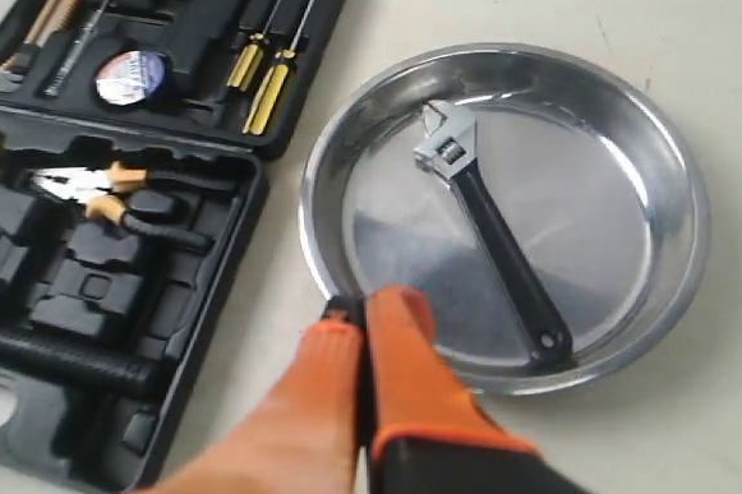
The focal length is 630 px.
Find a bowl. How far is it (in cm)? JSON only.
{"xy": [676, 275], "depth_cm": 35.0}
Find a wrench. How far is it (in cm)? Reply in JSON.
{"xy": [493, 230], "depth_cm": 39.6}
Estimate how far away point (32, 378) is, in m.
0.378
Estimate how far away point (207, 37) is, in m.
0.498
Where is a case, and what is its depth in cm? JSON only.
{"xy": [219, 262], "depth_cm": 39.4}
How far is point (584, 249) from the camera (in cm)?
39.0
